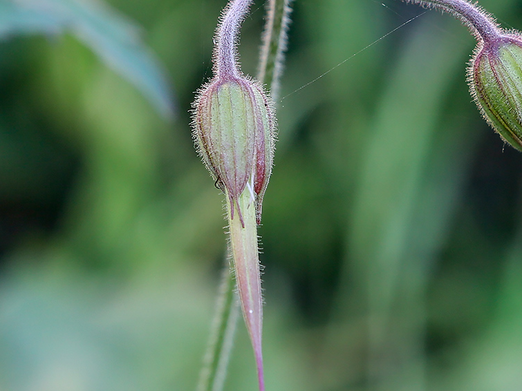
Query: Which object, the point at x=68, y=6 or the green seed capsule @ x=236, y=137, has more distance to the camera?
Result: the point at x=68, y=6
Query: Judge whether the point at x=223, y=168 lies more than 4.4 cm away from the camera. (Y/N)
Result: Y
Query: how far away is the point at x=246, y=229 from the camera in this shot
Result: 9.9 cm
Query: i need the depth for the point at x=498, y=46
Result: 10.7 cm
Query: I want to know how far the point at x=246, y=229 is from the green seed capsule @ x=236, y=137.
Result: 0.7 cm
